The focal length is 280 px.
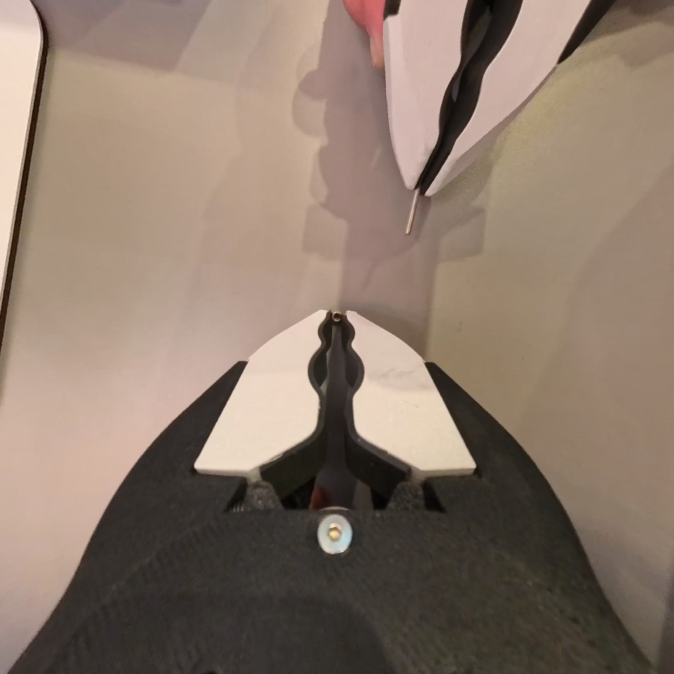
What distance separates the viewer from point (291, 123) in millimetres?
144

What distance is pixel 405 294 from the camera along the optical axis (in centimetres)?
14.9

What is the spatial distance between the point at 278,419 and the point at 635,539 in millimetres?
218

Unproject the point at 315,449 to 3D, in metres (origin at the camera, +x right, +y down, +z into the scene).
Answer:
(-0.006, 0.029, 0.074)

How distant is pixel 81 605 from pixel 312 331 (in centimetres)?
8.5

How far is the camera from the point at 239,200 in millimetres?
143

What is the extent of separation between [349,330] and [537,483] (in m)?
0.081

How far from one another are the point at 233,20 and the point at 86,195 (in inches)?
4.49

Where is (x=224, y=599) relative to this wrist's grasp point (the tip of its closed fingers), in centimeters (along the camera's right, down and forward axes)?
(-1.7, 4.9, -10.1)

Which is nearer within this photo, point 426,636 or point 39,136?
point 426,636

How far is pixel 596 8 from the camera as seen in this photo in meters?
0.089

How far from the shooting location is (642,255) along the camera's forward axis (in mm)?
155

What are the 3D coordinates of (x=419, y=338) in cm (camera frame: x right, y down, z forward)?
(4.4, 0.1, 14.9)

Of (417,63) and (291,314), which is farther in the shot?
(291,314)

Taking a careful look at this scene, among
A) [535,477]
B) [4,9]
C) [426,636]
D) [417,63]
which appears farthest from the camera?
[4,9]

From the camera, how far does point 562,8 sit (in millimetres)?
88

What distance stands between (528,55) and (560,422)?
0.535ft

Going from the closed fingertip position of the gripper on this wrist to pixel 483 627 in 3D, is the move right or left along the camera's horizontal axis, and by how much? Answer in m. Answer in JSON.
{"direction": "right", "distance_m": 0.021}

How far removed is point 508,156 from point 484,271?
63mm

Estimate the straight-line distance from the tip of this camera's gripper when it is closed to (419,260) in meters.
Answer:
0.053

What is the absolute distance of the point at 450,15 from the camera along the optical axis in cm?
8.9

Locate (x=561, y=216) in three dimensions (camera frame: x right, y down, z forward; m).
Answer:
(0.121, -0.065, 0.153)

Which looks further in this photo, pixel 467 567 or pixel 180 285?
pixel 180 285

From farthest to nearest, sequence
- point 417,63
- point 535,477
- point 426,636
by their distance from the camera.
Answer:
point 417,63 > point 535,477 > point 426,636

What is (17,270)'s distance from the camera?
0.449 ft

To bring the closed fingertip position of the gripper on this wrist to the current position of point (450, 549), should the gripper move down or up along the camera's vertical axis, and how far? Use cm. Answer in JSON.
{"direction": "down", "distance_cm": 4.6}

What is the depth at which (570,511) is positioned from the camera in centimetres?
15.4
